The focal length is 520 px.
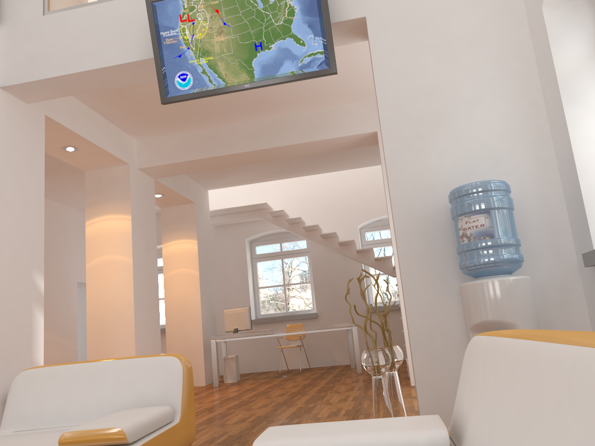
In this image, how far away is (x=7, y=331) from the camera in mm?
4151

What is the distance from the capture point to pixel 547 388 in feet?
2.65

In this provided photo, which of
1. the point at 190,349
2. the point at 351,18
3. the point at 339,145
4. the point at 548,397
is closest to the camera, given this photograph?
the point at 548,397

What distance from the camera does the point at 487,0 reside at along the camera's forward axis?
12.3 feet

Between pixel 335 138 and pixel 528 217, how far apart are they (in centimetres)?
331

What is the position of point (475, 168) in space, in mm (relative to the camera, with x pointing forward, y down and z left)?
(3552, -378, -1228)

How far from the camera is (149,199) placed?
23.1ft

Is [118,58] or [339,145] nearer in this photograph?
[118,58]

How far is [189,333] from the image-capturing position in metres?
8.35

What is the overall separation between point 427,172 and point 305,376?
5.38m

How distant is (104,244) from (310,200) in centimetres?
480

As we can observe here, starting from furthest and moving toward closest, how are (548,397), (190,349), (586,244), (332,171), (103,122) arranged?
(332,171) → (190,349) → (103,122) → (586,244) → (548,397)

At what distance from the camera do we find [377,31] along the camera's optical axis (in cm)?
387

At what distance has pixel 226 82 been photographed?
3942 mm

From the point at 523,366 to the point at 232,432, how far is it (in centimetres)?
338

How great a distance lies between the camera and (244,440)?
3597 mm

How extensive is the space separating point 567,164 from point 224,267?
7958mm

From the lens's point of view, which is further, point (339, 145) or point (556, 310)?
point (339, 145)

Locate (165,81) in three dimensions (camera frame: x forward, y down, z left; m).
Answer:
(4.01, -1.11, 1.03)

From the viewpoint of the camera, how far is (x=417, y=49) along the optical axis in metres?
3.79

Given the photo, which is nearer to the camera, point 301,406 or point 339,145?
point 301,406

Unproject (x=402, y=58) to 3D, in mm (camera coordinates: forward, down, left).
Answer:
(3796, -1209, -777)

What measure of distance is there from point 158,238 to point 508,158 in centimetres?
856
